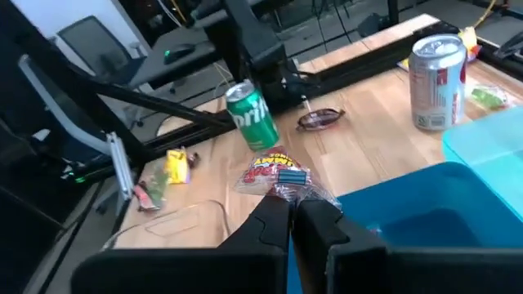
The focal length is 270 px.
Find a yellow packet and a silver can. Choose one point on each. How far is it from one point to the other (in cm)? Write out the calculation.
Yellow packet: pixel (176, 166), depth ≈ 54.8 cm
Silver can: pixel (438, 55), depth ≈ 32.0 cm
Offset in the image plane ≈ 42.2 cm
Depth offset = 54.8 - 32.0 = 22.8 cm
Total distance = √(offset in the image plane² + depth offset²) = √(42.2² + 22.8²) = 48.0 cm
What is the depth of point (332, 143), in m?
0.459
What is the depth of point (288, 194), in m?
0.091
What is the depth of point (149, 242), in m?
0.454
